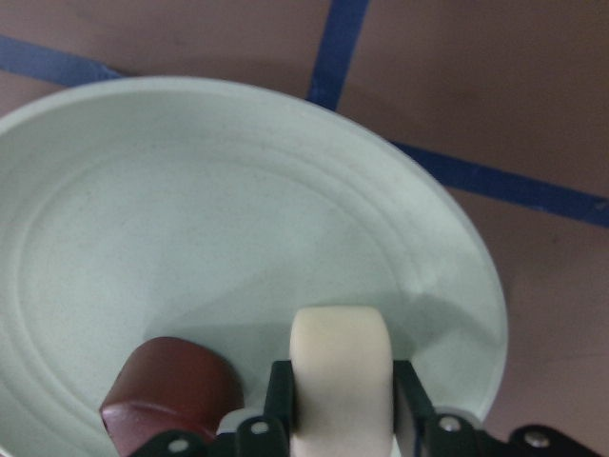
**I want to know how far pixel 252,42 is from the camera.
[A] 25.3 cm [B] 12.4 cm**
[B]

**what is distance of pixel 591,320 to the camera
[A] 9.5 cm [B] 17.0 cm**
[B]

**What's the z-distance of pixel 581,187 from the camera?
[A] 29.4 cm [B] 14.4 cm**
[B]

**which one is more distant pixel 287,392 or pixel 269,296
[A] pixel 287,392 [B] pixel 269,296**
[B]

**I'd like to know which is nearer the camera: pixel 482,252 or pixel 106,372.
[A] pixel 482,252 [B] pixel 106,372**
[A]

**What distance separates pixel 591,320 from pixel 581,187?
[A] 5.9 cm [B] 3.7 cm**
[A]

